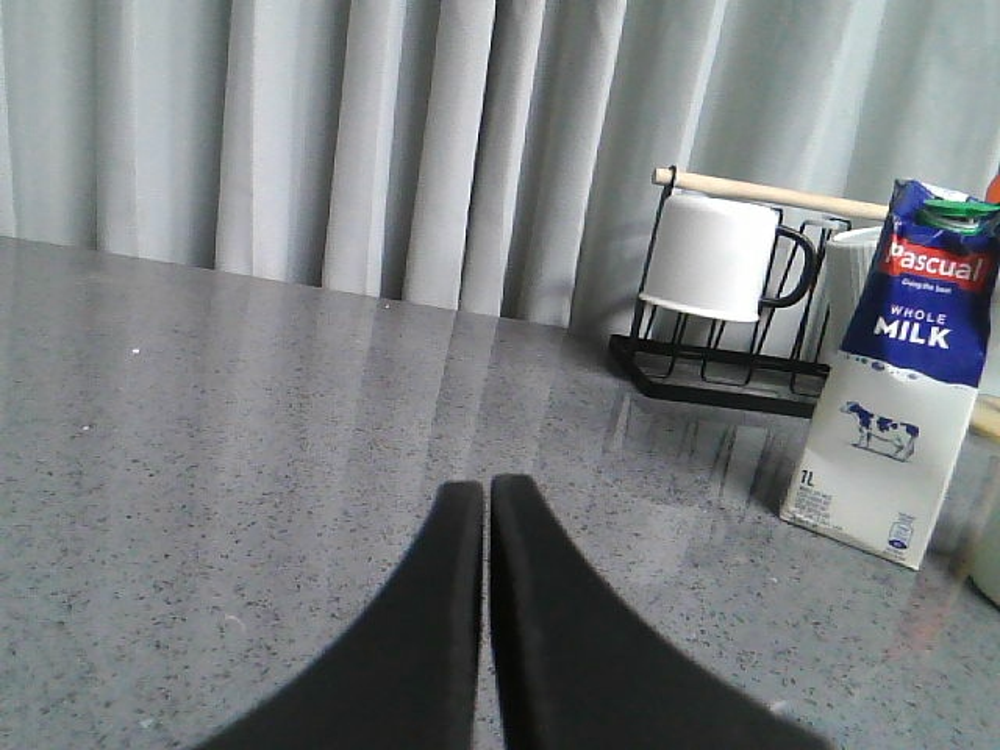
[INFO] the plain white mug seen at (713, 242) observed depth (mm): 587
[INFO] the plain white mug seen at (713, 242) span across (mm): 90
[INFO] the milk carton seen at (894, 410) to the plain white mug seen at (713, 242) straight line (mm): 210
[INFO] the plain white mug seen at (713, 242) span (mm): 128
